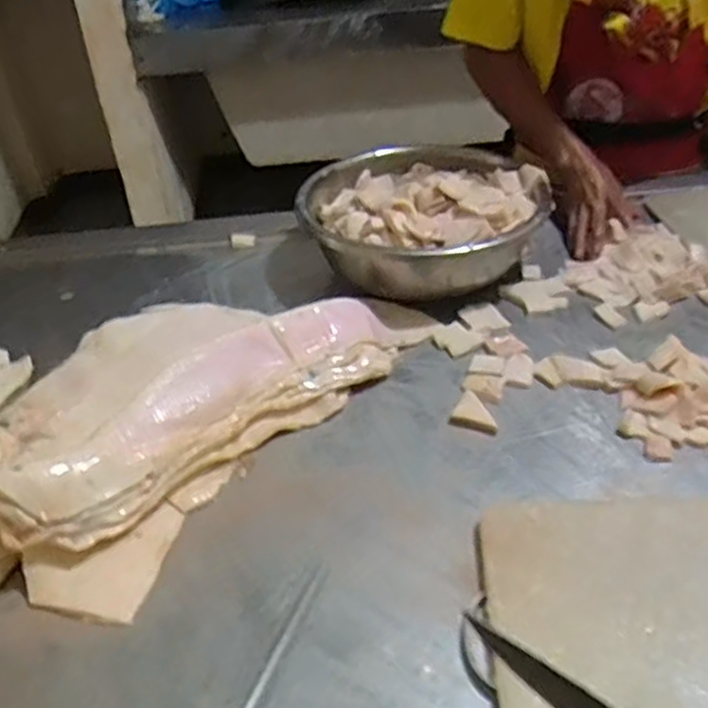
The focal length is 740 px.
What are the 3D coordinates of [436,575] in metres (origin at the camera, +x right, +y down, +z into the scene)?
(0.077, 0.207, 0.689)

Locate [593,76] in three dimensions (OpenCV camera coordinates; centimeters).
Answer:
(35.9, -41.6, 112.5)

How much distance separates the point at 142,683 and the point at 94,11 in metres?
1.640

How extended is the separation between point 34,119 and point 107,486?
222.0 cm

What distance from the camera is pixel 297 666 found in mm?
621

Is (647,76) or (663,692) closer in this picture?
(663,692)

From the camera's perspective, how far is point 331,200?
1124mm

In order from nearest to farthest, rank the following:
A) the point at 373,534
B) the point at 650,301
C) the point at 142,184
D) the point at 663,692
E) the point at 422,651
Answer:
1. the point at 663,692
2. the point at 422,651
3. the point at 373,534
4. the point at 650,301
5. the point at 142,184

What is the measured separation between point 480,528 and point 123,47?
1582 millimetres

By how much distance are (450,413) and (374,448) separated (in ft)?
0.324

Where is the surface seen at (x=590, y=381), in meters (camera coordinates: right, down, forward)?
(0.273, 0.033, 0.865)

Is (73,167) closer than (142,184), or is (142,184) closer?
(142,184)

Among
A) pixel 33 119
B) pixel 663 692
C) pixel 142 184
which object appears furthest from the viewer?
pixel 33 119

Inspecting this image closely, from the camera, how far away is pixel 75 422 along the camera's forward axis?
84.2 centimetres

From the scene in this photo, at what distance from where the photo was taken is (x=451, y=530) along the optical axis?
0.724 meters

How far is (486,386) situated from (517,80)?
53.8cm

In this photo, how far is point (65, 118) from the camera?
2.497 meters

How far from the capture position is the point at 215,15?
1.952 m

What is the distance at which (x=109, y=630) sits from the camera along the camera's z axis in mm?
655

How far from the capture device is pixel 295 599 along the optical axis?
0.678 meters

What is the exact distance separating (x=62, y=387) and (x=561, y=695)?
0.684m

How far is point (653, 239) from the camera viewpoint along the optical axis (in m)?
1.048

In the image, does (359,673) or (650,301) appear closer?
(359,673)
